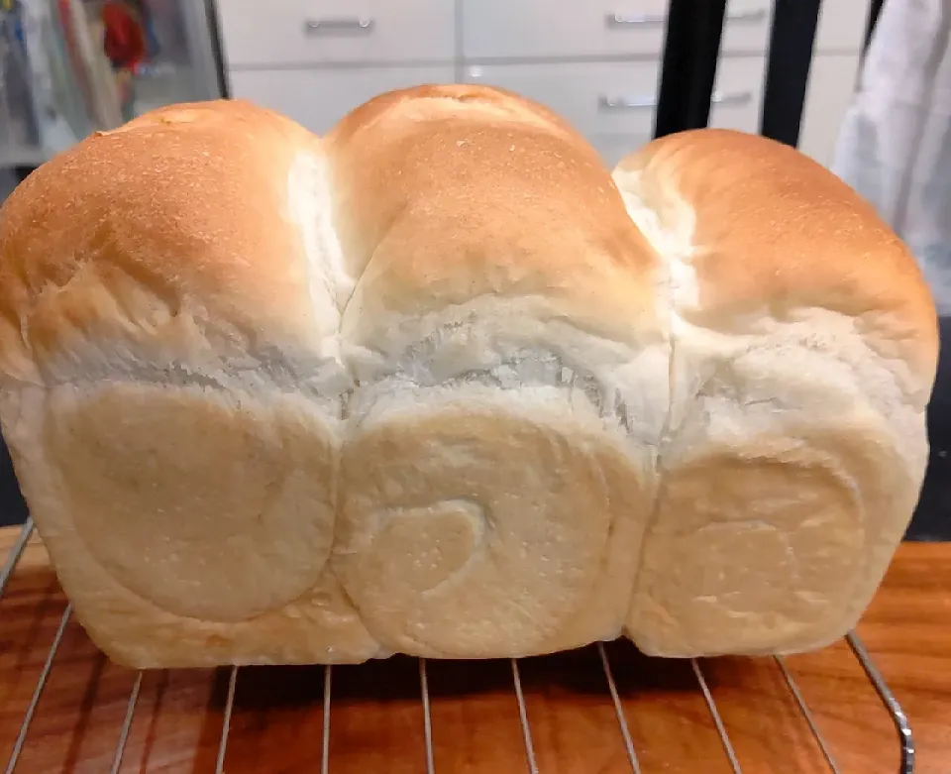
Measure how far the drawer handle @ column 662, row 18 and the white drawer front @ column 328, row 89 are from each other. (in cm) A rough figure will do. 41 cm
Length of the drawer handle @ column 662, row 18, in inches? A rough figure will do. 7 in
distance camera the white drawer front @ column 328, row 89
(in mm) 1596 mm
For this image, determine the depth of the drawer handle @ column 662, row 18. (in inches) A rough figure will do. 63 in
